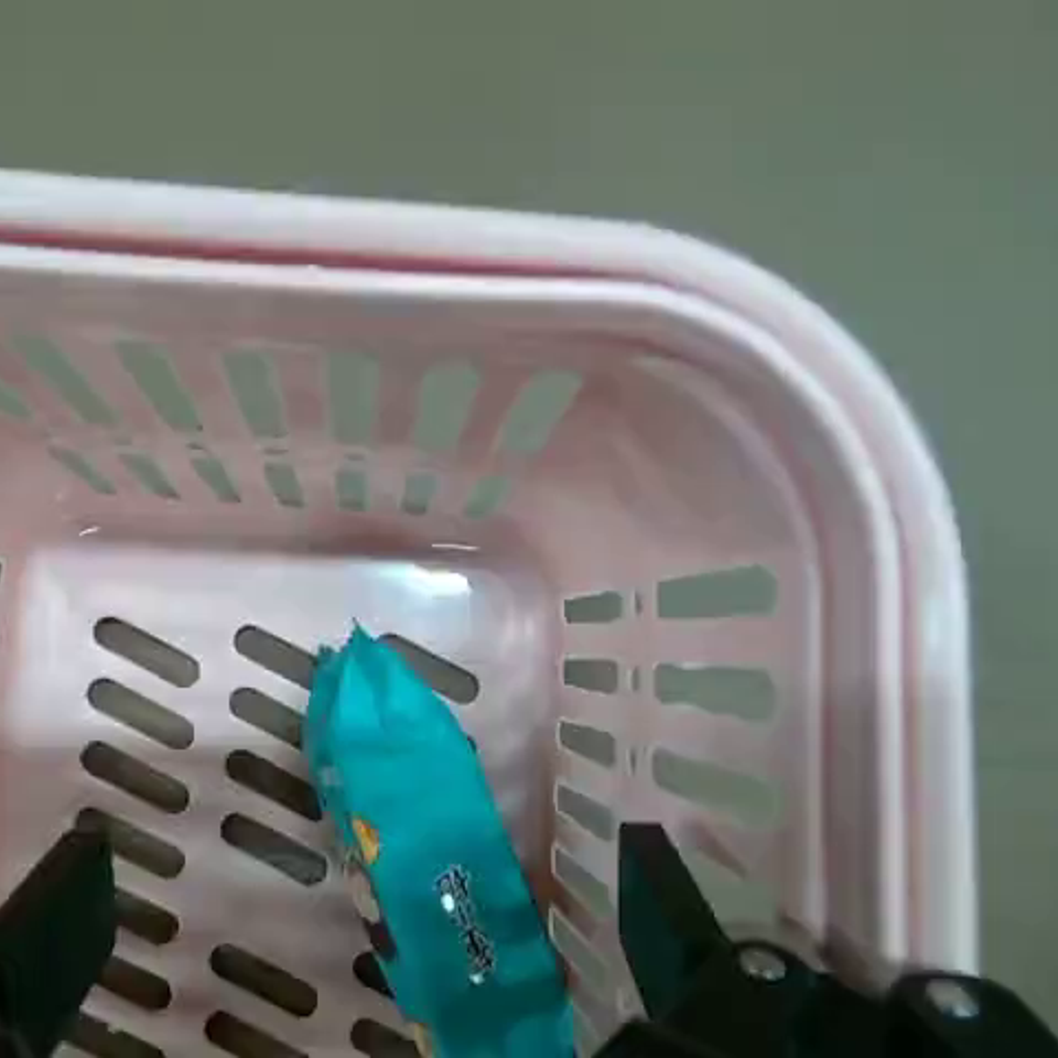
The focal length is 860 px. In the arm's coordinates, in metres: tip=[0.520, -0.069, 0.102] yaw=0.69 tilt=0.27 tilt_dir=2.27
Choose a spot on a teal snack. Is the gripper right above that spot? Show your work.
Teal snack: at (426, 860)
Spot straight below the gripper: (383, 791)
Offset right in the image ≈ 0.011 m
Offset up in the image ≈ -0.017 m
Image right, in the arm's axes = (cos(yaw), sin(yaw)) = (cos(0.69), sin(0.69)) = (0.771, 0.637)
Image up, in the arm's axes = (-sin(yaw), cos(yaw)) = (-0.637, 0.771)
Move = offset right × image right + offset up × image up = 0.011 × (0.771, 0.637) + (-0.017) × (-0.637, 0.771) = (0.019, -0.006) m
New position = tip + move = (0.520, -0.069) + (0.019, -0.006) = (0.539, -0.075) m
Distance to move = √(0.019² + (-0.006)²) = 0.01992 m
Lined up (within 0.02 m)? 0.01992 < 0.02, so yes
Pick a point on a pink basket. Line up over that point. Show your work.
Pink basket: at (768, 554)
Spot straight below the gripper: (383, 791)
Offset right in the image ≈ 0.058 m
Offset up in the image ≈ 0.045 m
Image right, in the arm's axes = (cos(yaw), sin(yaw)) = (cos(0.69), sin(0.69)) = (0.771, 0.637)
Image up, in the arm's axes = (-sin(yaw), cos(yaw)) = (-0.637, 0.771)
Move = offset right × image right + offset up × image up = 0.058 × (0.771, 0.637) + 0.045 × (-0.637, 0.771) = (0.016, 0.072) m
New position = tip + move = (0.520, -0.069) + (0.016, 0.072) = (0.536, 0.003) m
Distance to move = √(0.016² + 0.072²) = 0.074 m
Already lined up (within 0.02 m)? 0.074 ≥ 0.02, so no
